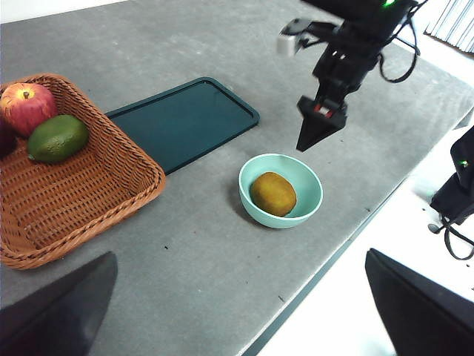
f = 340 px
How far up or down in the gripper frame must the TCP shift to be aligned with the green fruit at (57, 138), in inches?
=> Down by 1.4 inches.
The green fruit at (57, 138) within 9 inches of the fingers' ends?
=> Nope.
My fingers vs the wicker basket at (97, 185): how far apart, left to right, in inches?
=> Left by 7.9 inches.
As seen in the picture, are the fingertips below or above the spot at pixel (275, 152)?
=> Below.
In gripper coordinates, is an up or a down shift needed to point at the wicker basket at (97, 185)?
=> Down.
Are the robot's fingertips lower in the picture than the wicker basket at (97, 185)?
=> Yep.
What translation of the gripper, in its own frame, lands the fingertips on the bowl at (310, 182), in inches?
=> Right by 3.9 inches, down by 4.3 inches, forward by 14.1 inches.
